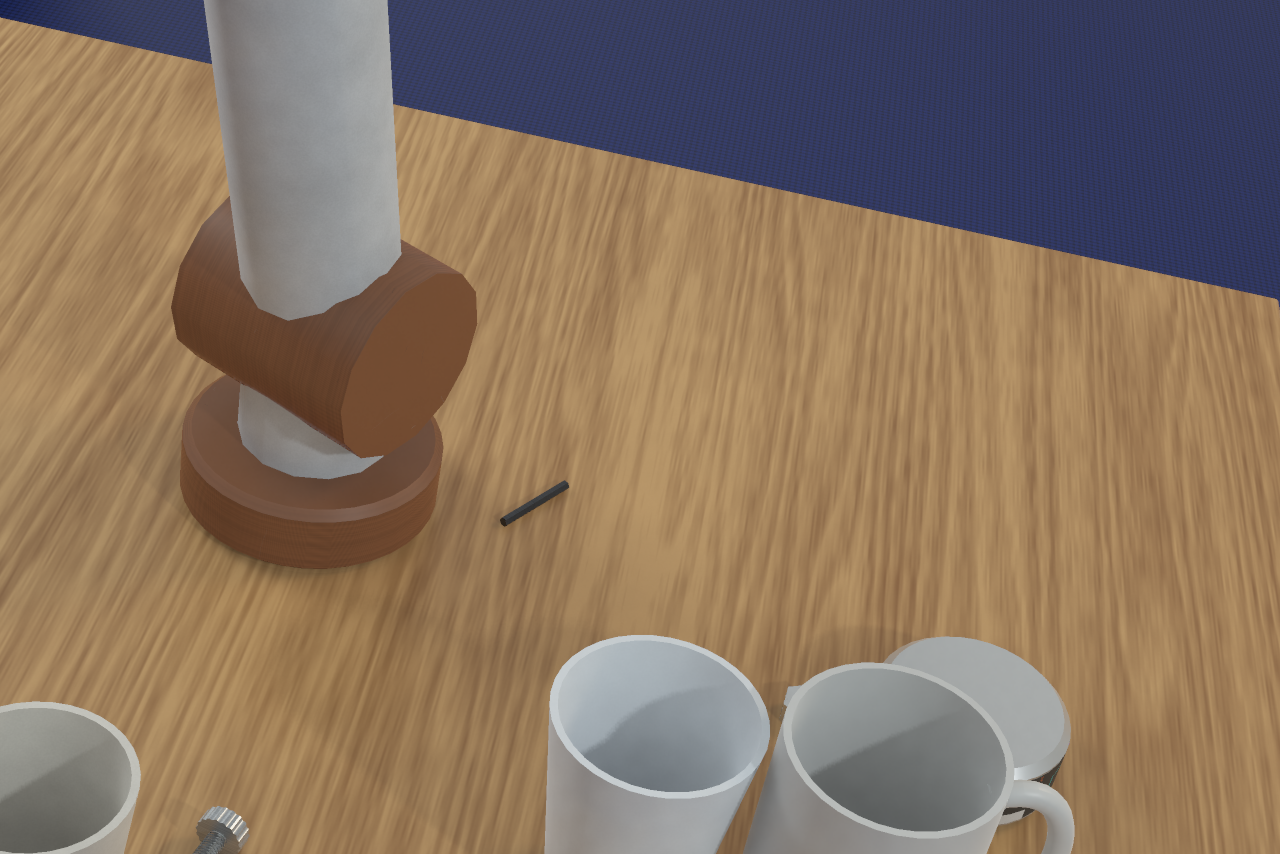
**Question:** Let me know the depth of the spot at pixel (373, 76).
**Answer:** 81.6 cm

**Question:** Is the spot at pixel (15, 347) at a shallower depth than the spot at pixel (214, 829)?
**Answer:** no

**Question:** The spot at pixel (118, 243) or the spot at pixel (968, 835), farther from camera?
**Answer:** the spot at pixel (118, 243)

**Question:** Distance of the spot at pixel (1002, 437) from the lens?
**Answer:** 112.1 cm

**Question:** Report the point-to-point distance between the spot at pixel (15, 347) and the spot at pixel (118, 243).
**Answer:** 10.4 cm

